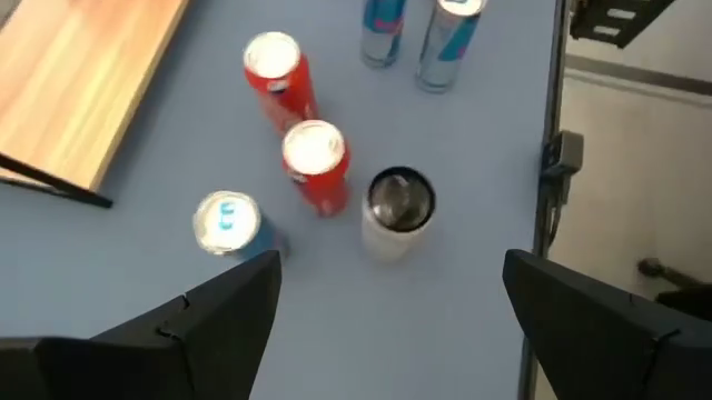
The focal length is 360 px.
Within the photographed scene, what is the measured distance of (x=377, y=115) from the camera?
0.48 m

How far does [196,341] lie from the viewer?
0.205 ft

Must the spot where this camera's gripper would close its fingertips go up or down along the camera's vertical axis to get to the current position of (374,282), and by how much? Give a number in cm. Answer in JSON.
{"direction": "down", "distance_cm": 7.3}

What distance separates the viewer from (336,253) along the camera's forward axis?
0.43 m

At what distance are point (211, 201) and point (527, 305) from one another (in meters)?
0.27

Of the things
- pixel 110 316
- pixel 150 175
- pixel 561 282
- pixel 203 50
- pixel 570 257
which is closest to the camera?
pixel 561 282

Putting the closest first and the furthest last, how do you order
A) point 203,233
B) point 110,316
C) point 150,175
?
point 203,233, point 110,316, point 150,175

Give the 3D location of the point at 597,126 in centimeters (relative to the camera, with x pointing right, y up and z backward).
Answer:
(96.5, 31.4, -144.3)

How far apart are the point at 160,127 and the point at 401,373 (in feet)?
1.38

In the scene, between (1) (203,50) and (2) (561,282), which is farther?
(1) (203,50)

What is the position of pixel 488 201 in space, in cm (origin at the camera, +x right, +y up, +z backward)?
(16.2, 0.3, -44.9)

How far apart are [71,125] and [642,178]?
173.2 cm

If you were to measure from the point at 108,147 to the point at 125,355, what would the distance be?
0.45 metres

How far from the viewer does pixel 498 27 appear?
1.715 feet

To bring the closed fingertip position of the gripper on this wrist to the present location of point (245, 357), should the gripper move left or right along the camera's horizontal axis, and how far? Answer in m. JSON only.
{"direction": "left", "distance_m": 0.036}

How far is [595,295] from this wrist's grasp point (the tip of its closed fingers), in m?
0.05

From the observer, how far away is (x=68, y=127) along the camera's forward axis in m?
0.41

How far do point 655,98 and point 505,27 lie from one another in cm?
142.0

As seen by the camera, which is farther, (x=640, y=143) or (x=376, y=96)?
(x=640, y=143)

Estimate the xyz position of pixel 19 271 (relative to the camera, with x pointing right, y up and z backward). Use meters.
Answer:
(-0.386, -0.077, -0.405)

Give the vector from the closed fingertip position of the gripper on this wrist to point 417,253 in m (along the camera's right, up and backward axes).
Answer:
(0.059, -0.041, -0.319)

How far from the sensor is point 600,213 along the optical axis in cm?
133.9

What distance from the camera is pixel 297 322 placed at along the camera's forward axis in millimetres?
403

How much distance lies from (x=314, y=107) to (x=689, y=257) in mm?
1564

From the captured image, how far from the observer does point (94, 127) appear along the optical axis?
16.17 inches

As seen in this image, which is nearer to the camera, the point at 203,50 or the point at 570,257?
the point at 203,50

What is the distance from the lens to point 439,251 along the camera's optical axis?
16.94 inches
